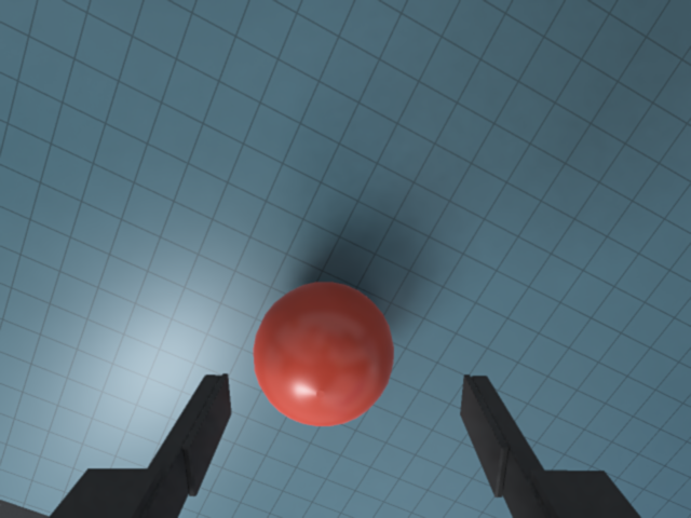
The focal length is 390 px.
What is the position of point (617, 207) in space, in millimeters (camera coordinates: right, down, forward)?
(120, -23, 173)

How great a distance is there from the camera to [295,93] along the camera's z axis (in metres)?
0.159

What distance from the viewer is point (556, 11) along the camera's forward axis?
0.151 metres

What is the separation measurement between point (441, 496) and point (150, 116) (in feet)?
0.790

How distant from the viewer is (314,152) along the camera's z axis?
0.166 m

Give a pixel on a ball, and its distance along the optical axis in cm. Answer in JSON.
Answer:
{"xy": [323, 354], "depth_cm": 13.3}

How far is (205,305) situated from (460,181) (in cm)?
12.9

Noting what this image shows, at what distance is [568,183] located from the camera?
0.170 m

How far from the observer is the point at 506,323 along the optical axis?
189 mm

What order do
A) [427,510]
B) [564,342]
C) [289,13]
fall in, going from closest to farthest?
[289,13], [564,342], [427,510]

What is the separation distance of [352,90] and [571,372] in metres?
0.172

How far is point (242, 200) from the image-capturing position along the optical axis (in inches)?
6.74

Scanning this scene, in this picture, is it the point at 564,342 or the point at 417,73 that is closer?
the point at 417,73

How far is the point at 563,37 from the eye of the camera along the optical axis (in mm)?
154

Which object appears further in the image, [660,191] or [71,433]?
[71,433]

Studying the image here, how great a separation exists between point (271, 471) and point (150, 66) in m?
0.204

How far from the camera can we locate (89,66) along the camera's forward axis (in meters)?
0.156

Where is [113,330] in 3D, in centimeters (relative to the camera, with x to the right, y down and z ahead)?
(-11.1, 3.5, 18.9)
